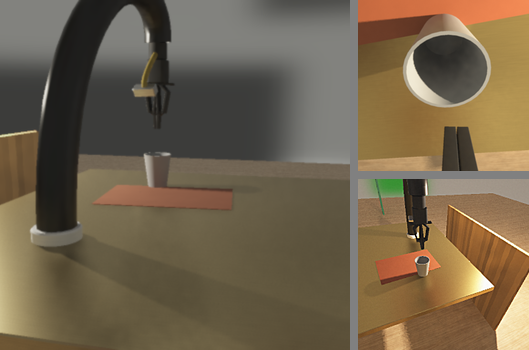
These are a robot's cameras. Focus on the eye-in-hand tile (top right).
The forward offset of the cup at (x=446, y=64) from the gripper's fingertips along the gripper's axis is 5.4in.
